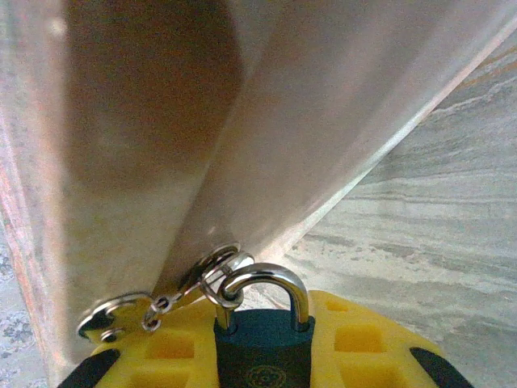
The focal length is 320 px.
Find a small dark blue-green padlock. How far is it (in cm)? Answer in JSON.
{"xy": [262, 351], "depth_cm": 7.2}
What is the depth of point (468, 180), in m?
0.078
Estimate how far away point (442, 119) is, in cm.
7.9
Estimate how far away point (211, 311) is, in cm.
8.4
